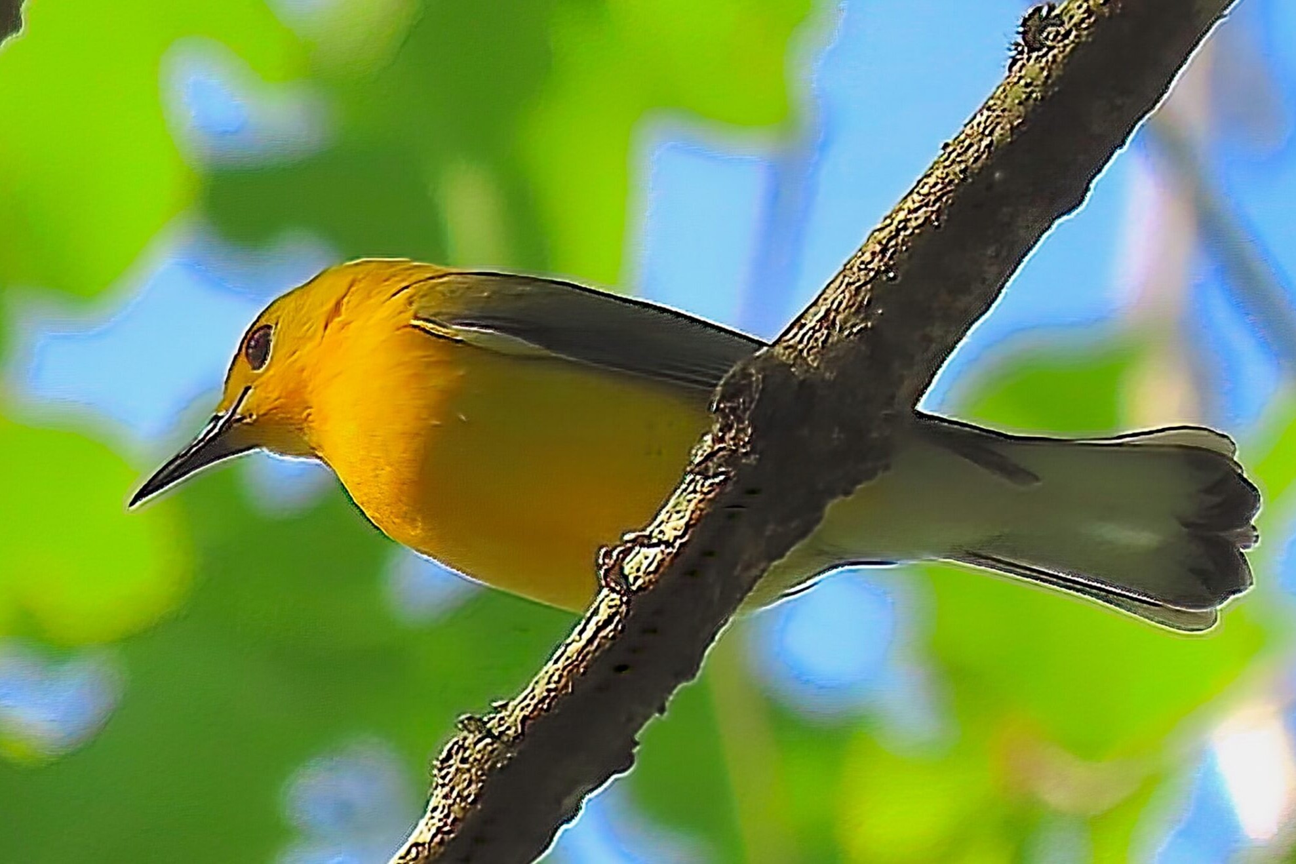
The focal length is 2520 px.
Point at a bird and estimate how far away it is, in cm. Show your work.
Pixel: (627, 413)
Edges: (231, 375), (1257, 538)
Size in the image = √((1257 - 231)² + (538 - 375)²) = 1039 px
Physical size ≈ 12.2 cm
Distance = focal length · physical size / size in the image = 2520 · 12.2 / 1039 = 29.6 cm
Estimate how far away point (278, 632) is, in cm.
38.4
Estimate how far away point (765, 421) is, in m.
0.216
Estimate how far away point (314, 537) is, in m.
0.381
